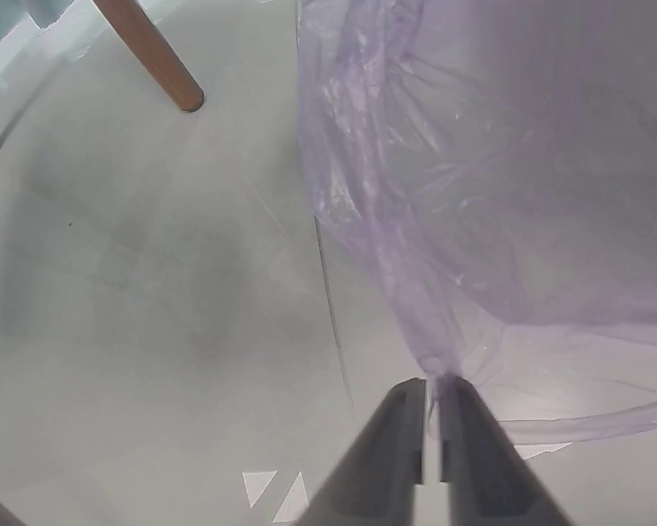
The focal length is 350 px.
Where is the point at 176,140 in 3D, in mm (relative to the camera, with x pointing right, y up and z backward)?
(-150, 110, -315)

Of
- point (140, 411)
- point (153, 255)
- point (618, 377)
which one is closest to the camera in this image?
point (618, 377)

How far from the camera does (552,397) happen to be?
0.185 m

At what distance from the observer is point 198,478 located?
0.785 feet

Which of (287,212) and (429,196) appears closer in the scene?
(429,196)

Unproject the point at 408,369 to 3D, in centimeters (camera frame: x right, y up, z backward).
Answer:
(5.2, -7.4, -23.1)

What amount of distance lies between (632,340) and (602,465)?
9.6 cm

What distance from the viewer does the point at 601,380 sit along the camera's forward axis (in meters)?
0.178

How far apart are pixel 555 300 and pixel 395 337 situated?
0.366 feet

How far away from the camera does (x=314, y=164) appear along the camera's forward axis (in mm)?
270

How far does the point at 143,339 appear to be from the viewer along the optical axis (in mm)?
272

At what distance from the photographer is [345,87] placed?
0.858 feet

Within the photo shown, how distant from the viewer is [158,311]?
10.83 inches

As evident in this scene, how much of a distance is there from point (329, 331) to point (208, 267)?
4.23 inches

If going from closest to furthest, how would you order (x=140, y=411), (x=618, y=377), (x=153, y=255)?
(x=618, y=377) < (x=140, y=411) < (x=153, y=255)

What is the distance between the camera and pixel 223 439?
24.3 centimetres

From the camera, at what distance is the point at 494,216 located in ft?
0.708

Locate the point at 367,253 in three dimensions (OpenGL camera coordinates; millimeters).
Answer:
(27, 6, -240)

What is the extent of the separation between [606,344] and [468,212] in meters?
0.134

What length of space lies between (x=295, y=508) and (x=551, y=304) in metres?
0.224

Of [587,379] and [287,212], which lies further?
[287,212]

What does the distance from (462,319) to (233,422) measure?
17.5 cm

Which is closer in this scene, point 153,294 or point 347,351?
point 347,351
